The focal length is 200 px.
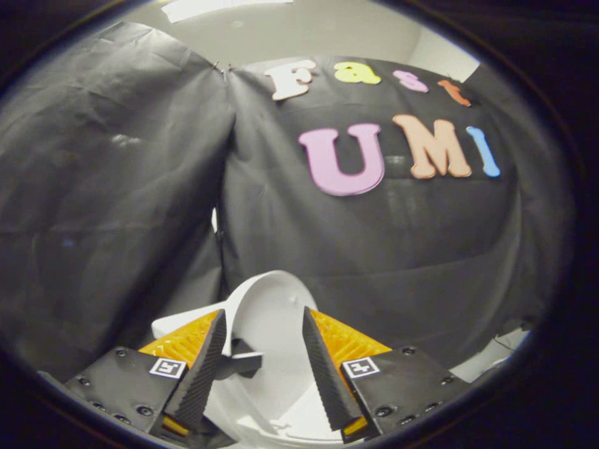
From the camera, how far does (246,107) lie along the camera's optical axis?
30.63 inches

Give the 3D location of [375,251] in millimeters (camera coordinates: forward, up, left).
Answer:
(667, -103, -264)

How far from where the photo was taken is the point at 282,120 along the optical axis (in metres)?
0.758

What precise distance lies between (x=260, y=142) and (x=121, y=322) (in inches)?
32.97

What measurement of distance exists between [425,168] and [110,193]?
0.972 meters

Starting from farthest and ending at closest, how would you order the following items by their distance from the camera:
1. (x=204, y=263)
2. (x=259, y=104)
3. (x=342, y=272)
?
(x=259, y=104), (x=342, y=272), (x=204, y=263)

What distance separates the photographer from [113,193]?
0.315 m

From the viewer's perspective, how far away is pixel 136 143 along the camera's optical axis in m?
0.383

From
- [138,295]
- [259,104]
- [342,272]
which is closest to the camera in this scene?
[138,295]

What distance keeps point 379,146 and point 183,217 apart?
2.376 feet

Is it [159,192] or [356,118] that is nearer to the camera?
[159,192]

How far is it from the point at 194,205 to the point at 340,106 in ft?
2.369

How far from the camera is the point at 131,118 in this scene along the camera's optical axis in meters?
0.360

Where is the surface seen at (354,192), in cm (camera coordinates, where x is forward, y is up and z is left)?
(69.4, 12.9, -19.6)

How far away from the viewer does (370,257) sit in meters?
0.668

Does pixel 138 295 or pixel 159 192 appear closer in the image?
pixel 138 295

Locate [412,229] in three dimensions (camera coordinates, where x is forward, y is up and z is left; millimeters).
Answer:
(652, -17, -407)

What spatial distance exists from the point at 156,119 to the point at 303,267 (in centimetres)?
76.1

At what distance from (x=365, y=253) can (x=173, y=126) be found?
31.84 inches

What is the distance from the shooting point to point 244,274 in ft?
2.197

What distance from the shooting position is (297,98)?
744mm

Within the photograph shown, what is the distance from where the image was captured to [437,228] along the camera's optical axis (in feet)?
2.085

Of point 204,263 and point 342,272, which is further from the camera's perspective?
point 342,272
